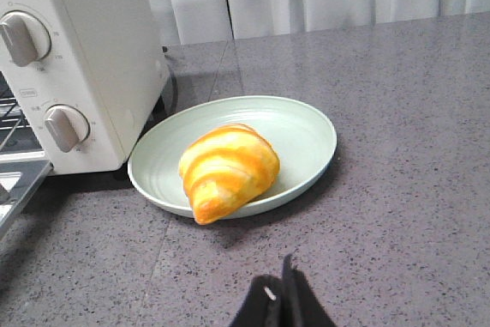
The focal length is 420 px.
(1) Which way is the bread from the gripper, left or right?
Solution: left
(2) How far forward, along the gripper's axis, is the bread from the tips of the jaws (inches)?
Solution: 8.0
